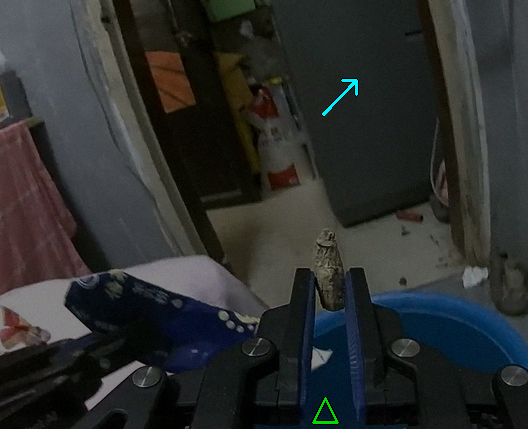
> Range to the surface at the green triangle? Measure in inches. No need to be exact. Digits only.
15
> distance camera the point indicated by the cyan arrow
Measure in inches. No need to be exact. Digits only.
39
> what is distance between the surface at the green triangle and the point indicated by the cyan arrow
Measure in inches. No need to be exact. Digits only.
36
